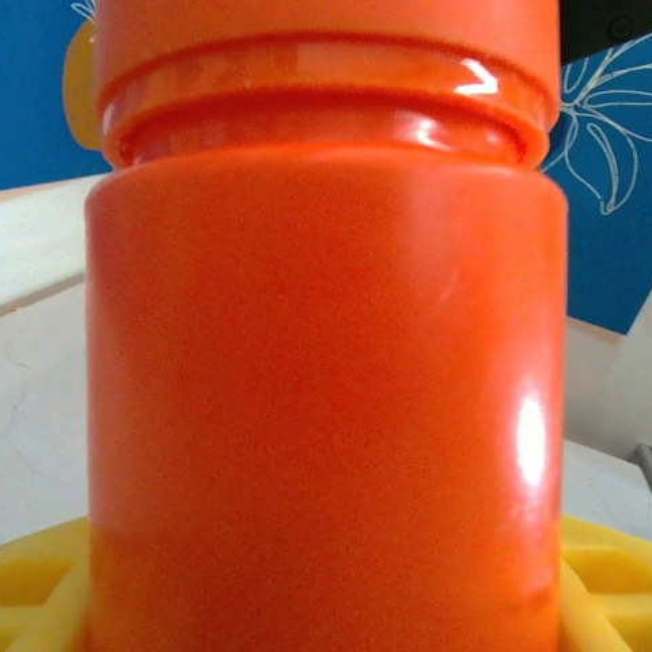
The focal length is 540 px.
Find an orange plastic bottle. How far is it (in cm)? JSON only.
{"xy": [329, 230], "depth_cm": 4.8}
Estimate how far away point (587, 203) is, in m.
0.589
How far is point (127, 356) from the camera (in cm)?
5.4
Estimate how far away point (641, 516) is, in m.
0.522
